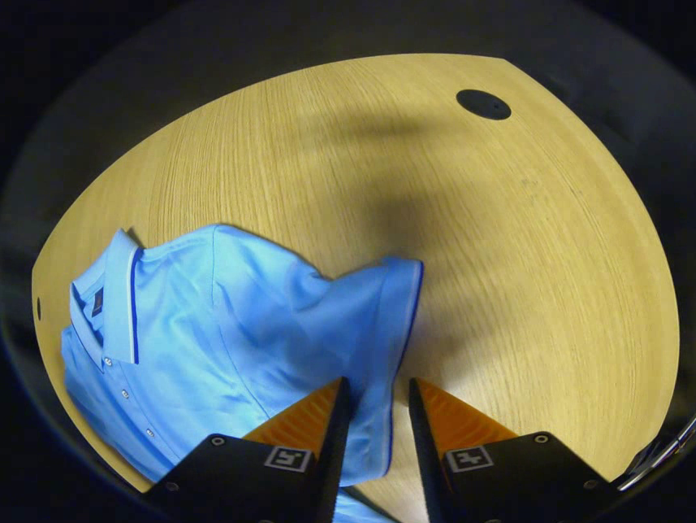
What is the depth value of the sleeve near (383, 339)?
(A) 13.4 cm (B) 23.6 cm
A

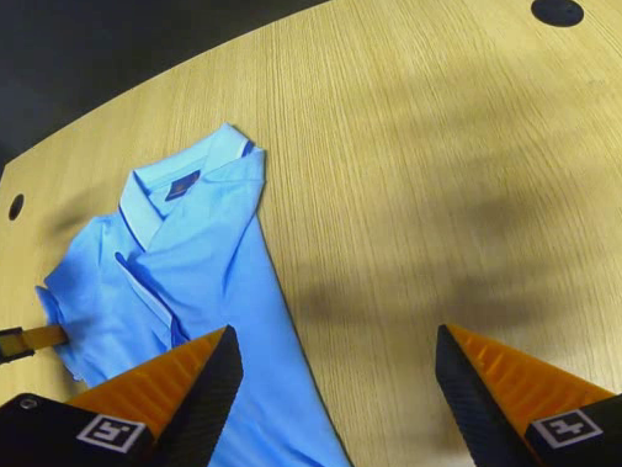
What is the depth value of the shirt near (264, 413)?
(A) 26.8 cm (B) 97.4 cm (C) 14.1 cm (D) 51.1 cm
A

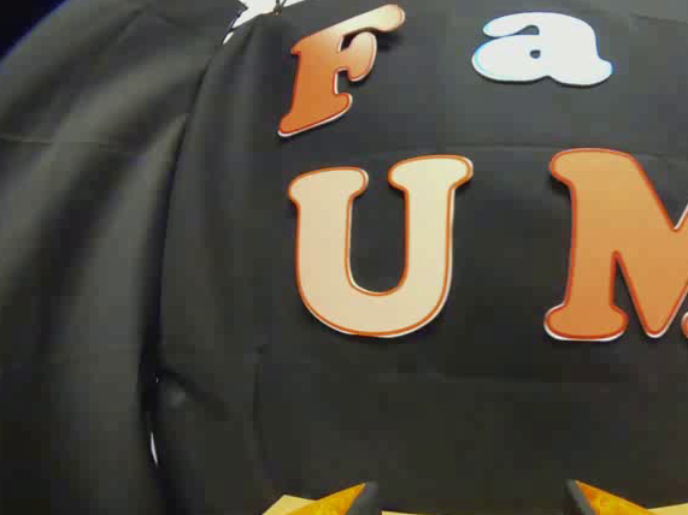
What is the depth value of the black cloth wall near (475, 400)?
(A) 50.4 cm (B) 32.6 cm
A

